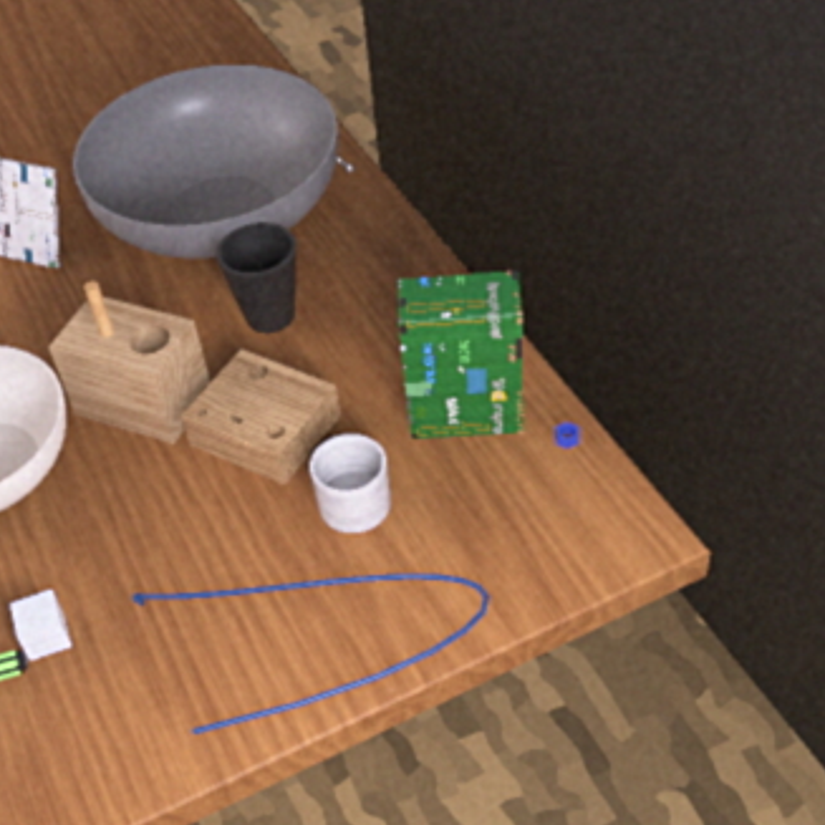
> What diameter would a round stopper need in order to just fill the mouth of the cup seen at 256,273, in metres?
0.055
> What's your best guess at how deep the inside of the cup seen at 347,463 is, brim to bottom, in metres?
0.036
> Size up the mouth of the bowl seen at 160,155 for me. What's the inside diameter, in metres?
0.217
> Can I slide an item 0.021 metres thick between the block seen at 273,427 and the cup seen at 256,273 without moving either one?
Yes
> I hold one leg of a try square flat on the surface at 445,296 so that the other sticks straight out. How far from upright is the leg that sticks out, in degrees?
0
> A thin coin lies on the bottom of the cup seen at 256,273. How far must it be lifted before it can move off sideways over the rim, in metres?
0.064
